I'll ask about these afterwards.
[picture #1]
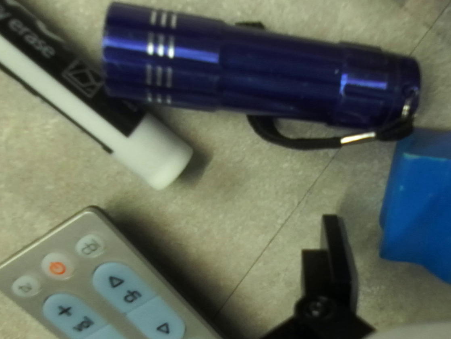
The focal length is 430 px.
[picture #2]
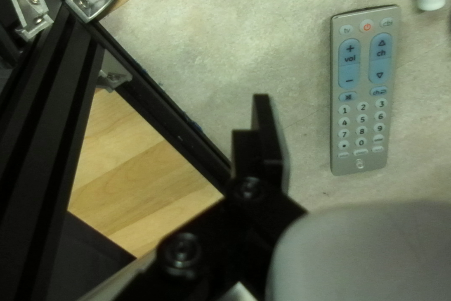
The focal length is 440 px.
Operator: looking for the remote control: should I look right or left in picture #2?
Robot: Right.
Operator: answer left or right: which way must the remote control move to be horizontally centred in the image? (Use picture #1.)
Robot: Right.
